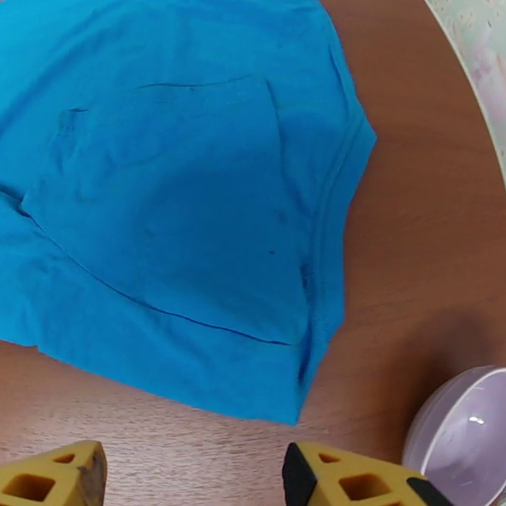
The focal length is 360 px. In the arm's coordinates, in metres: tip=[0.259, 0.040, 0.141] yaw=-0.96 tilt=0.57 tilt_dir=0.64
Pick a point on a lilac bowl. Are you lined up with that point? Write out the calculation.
Lilac bowl: pixel (471, 435)
Going straight down, the gripper lands at: (213, 373)
Gap right in the picture ≈ 0.203 m
Gap up in the picture ≈ -0.071 m
Picture right, in the arm's axes = (cos(yaw), sin(yaw)) = (cos(-0.96), sin(-0.96)) = (0.574, -0.819)
Picture up, in the arm's axes = (-sin(yaw), cos(yaw)) = (0.819, 0.574)
Move = gap right · picture right + gap up · picture up = 0.203 · (0.574, -0.819) + (-0.071) · (0.819, 0.574) = (0.058, -0.207) m
Goal = tip + move = (0.259, 0.040) + (0.058, -0.207) = (0.317, -0.167) m
Distance to move = √(0.058² + (-0.207)²) = 0.215 m
Lined up (within 0.02 m)? 0.215 ≥ 0.02, so no
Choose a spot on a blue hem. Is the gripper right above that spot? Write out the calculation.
Blue hem: pixel (328, 243)
Going straight down, the gripper lands at: (213, 373)
Gap right in the picture ≈ 0.074 m
Gap up in the picture ≈ 0.078 m
Picture right, in the arm's axes = (cos(yaw), sin(yaw)) = (cos(-0.96), sin(-0.96)) = (0.574, -0.819)
Picture up, in the arm's axes = (-sin(yaw), cos(yaw)) = (0.819, 0.574)
Move = gap right · picture right + gap up · picture up = 0.074 · (0.574, -0.819) + 0.078 · (0.819, 0.574) = (0.106, -0.016) m
Goal = tip + move = (0.259, 0.040) + (0.106, -0.016) = (0.365, 0.024) m
Distance to move = √(0.106² + (-0.016)²) = 0.107 m
Lined up (within 0.02 m)? 0.107 ≥ 0.02, so no
